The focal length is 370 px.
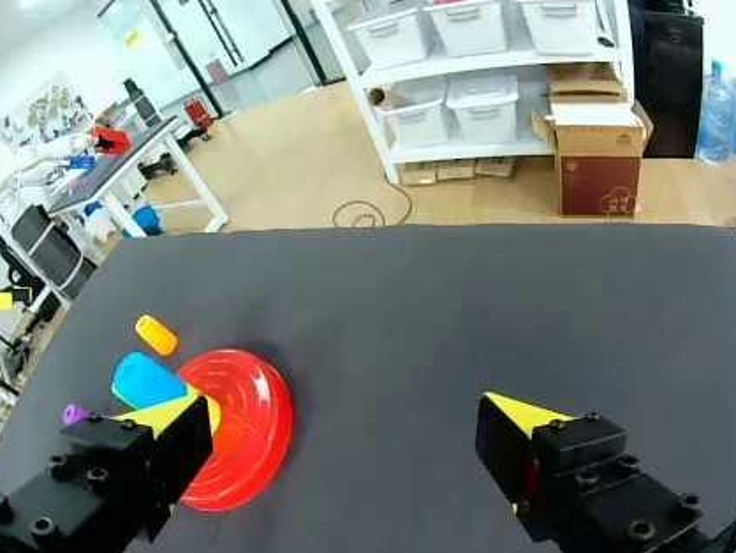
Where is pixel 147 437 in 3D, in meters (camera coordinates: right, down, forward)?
(-0.058, 0.043, 0.079)

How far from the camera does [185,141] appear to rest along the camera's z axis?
141.85 inches

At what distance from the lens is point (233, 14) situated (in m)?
3.024

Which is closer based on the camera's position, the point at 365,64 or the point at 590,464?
the point at 590,464

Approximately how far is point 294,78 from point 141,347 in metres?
3.768

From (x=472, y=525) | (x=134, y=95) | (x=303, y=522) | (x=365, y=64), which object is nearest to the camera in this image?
(x=472, y=525)

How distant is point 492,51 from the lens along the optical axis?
1271mm

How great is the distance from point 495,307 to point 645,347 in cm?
14.7

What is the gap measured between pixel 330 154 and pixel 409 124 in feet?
2.717

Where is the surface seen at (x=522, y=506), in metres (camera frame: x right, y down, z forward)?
(0.044, 0.066, 0.085)

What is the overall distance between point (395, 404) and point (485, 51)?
1.495 metres

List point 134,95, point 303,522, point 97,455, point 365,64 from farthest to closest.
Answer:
1. point 134,95
2. point 365,64
3. point 303,522
4. point 97,455

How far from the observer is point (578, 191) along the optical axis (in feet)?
3.942

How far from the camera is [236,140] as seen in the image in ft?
10.488

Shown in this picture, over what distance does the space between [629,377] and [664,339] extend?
53mm

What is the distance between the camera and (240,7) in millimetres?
2976

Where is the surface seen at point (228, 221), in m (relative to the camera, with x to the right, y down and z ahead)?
(-0.874, -0.347, 2.203)

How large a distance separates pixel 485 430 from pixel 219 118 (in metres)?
4.583

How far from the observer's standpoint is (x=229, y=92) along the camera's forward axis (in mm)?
3658

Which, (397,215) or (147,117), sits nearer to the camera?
(397,215)

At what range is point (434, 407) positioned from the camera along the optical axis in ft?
0.948

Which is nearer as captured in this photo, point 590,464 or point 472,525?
point 590,464

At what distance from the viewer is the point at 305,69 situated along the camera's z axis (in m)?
3.425
